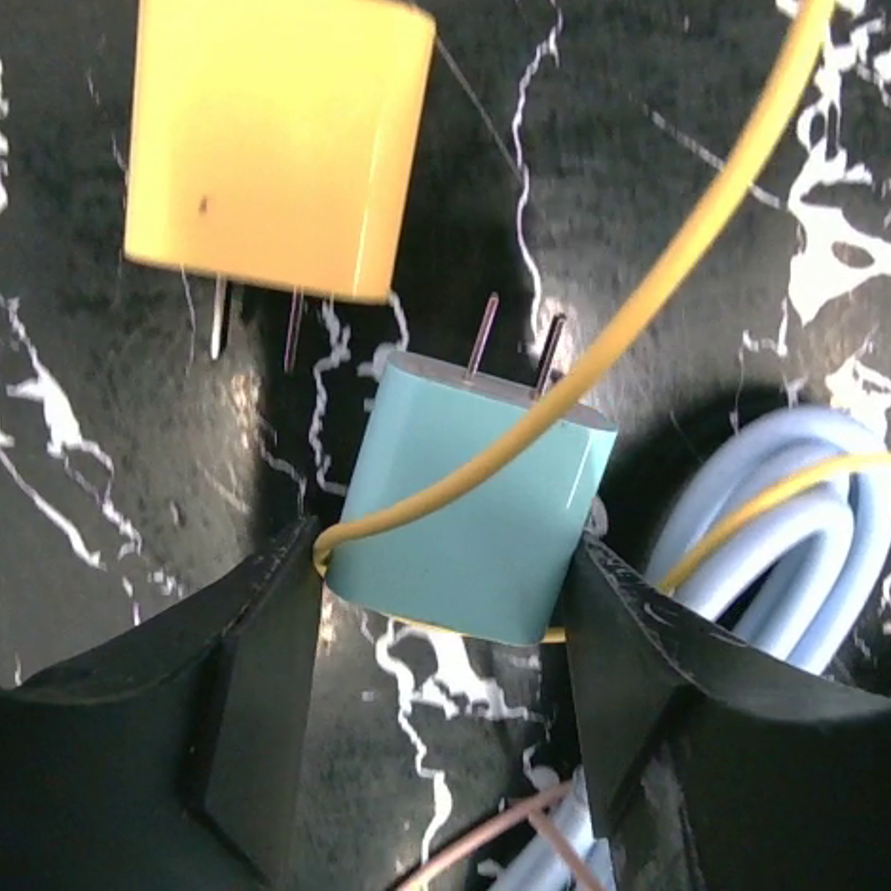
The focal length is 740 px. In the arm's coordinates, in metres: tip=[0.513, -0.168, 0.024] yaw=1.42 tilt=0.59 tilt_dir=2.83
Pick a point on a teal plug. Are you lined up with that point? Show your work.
Teal plug: pixel (478, 569)
Going straight down, the gripper lands at: (448, 538)
Error right in the image ≈ 0.003 m
Error up in the image ≈ 0.006 m, after correcting for the viewing angle (in raw pixels, the point is below the landing spot)
Image right, in the arm's axes = (cos(yaw), sin(yaw)) = (cos(1.42), sin(1.42)) = (0.150, 0.989)
Image up, in the arm's axes = (-sin(yaw), cos(yaw)) = (-0.989, 0.150)
Move = error right × image right + error up × image up = 0.003 × (0.150, 0.989) + 0.006 × (-0.989, 0.150) = (-0.005, 0.004) m
Goal = tip + move = (0.513, -0.168) + (-0.005, 0.004) = (0.508, -0.164) m
Distance to move = √((-0.005)² + 0.004²) = 0.006 m
Lined up (within 0.02 m)? 0.006 < 0.02, so yes
